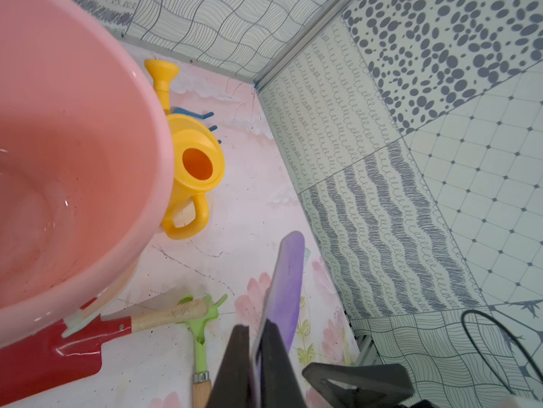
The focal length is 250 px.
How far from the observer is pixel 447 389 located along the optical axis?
0.588 m

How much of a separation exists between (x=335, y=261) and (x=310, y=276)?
0.509 feet

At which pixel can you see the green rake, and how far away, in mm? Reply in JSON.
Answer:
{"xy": [199, 338], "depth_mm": 331}

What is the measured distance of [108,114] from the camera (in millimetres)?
200

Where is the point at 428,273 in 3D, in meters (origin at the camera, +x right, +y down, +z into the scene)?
(0.342, 0.142, 0.576)

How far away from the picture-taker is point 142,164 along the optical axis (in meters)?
0.183

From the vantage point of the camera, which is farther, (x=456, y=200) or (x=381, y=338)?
(x=381, y=338)

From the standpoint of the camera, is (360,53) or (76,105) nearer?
(76,105)

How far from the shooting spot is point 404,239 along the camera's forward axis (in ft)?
1.958

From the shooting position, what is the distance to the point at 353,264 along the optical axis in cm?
67.8

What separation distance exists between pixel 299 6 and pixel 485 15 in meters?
0.356

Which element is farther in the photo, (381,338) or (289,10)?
(381,338)

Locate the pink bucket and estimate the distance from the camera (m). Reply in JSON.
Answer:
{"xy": [161, 135], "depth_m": 0.182}

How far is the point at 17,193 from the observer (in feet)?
0.781

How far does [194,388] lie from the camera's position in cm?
30.1

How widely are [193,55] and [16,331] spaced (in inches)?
23.74

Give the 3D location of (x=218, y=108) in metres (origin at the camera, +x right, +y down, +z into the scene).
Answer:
(-0.121, -0.201, 0.548)

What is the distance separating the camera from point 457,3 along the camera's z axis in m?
0.488

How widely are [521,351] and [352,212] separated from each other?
1.248 feet
